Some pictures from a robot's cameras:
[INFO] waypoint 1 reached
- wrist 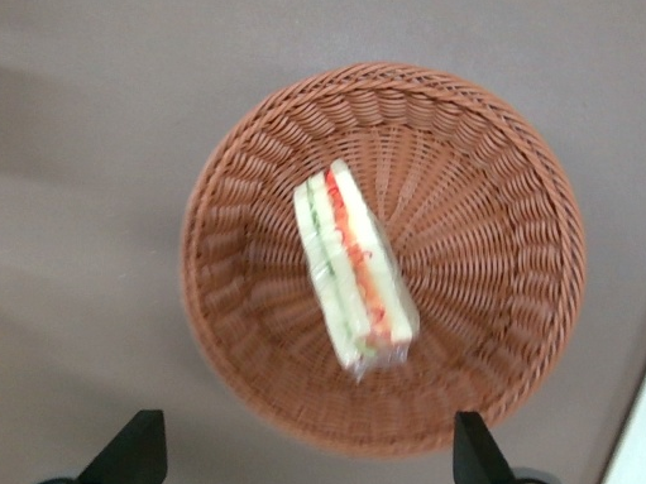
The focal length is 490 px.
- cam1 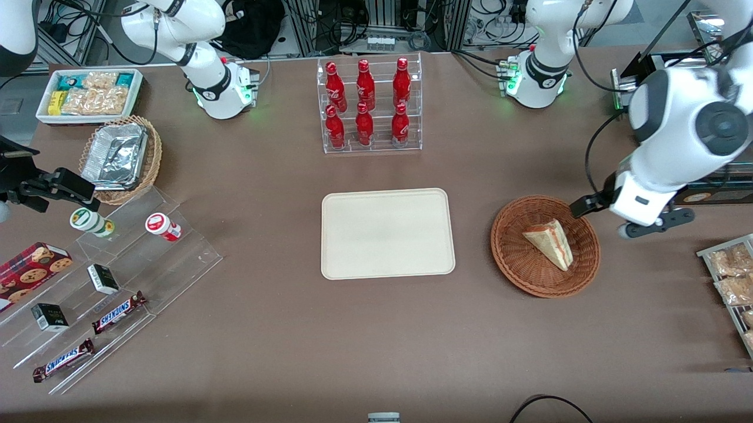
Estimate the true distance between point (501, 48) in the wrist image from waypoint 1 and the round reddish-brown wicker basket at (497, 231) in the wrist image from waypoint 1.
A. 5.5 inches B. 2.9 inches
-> A
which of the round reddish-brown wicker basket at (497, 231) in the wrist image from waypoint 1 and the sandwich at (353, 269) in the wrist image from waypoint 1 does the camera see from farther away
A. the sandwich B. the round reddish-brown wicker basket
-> B
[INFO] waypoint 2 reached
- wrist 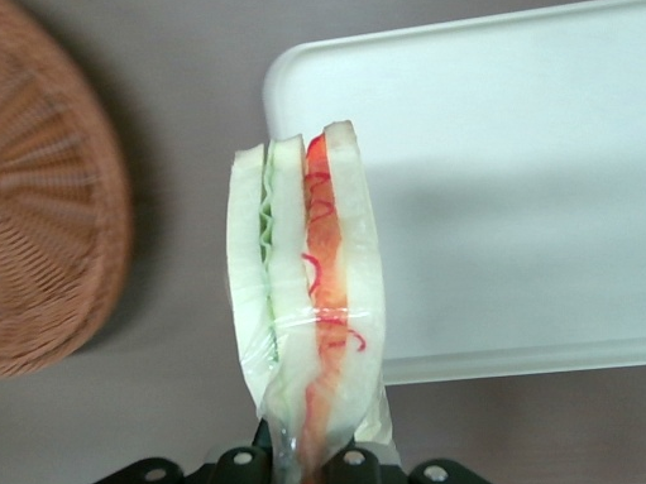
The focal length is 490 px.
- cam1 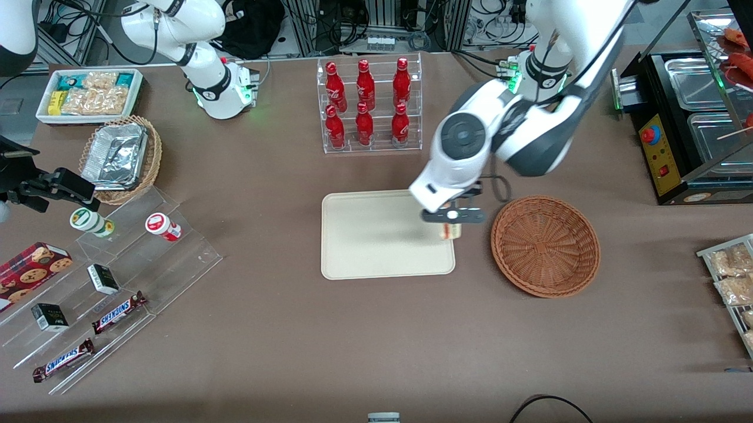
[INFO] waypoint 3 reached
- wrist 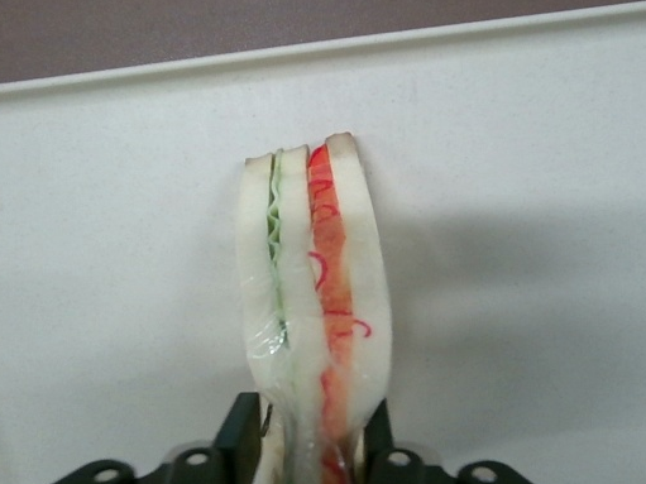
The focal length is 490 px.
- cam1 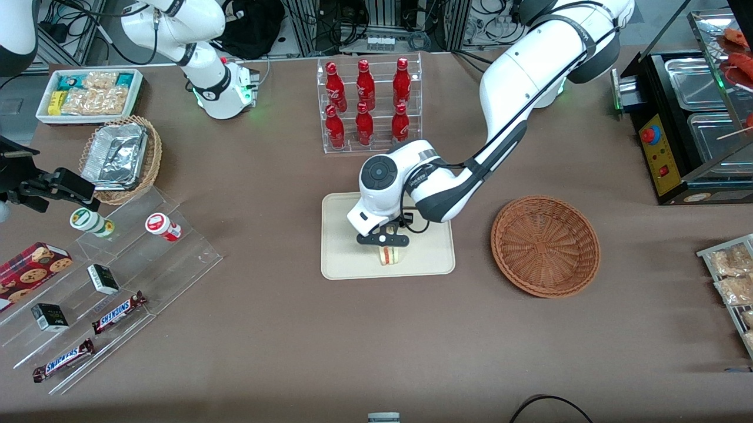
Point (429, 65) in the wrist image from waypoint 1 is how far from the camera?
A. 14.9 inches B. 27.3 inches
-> A
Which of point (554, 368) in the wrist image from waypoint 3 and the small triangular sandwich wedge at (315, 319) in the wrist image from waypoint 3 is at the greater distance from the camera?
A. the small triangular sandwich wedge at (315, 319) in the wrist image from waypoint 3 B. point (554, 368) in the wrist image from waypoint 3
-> B
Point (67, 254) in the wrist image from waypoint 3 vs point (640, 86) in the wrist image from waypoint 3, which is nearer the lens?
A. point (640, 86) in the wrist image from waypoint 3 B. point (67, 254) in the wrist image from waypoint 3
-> A
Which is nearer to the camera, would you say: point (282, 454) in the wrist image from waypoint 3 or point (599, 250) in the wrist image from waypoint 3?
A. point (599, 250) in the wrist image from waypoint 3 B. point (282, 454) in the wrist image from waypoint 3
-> B
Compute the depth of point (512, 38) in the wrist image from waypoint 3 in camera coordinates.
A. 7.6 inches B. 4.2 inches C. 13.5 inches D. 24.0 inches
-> A
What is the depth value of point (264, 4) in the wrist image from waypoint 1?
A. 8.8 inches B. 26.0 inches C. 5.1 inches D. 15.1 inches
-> D
